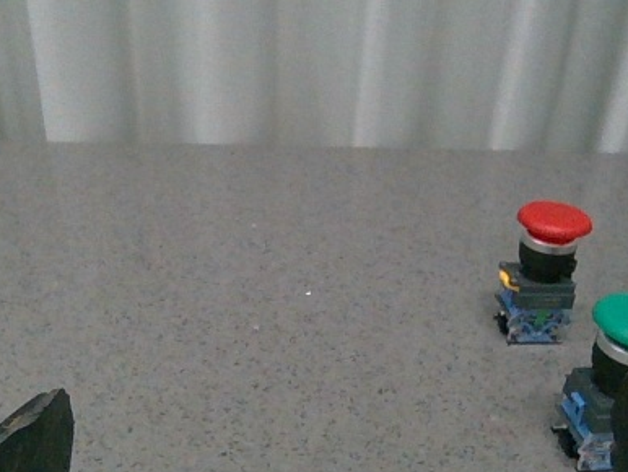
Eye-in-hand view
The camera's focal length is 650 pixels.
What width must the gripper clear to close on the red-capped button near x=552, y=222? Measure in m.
Around 0.04 m

